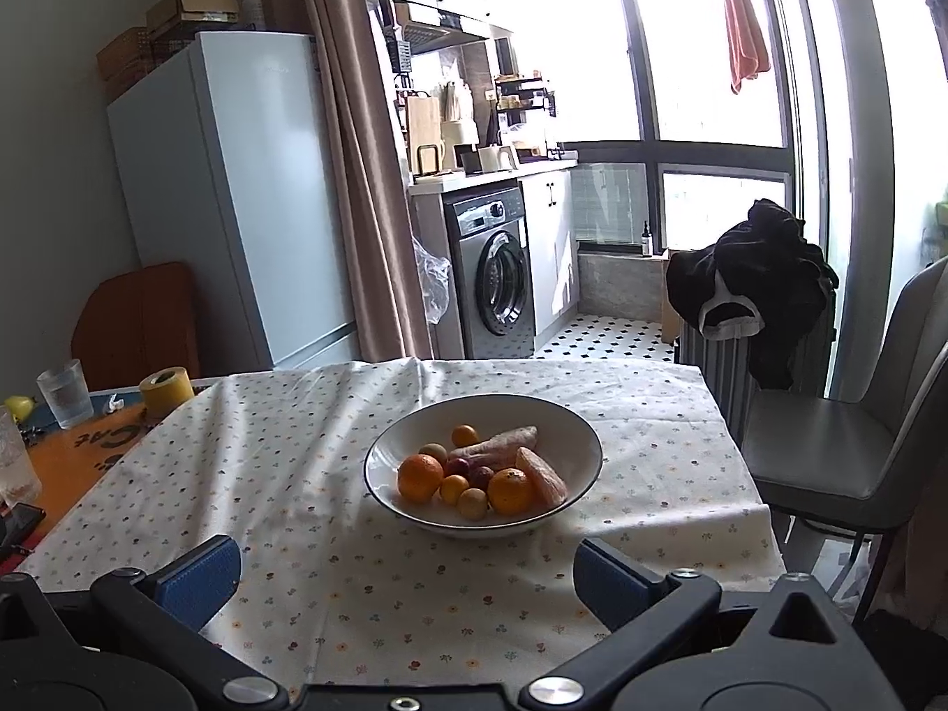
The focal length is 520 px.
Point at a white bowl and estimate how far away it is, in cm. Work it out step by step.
Location: (569, 444)
Edge pixels: (364, 466), (600, 466)
Size in the image = 600 - 364 = 236 px
True size ≈ 20.4 cm
Distance from the camera = focal length · true size / size in the image = 520 · 20.4 / 236 = 44.9 cm
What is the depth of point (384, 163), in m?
1.363
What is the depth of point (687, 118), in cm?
208.9
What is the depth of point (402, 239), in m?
1.471
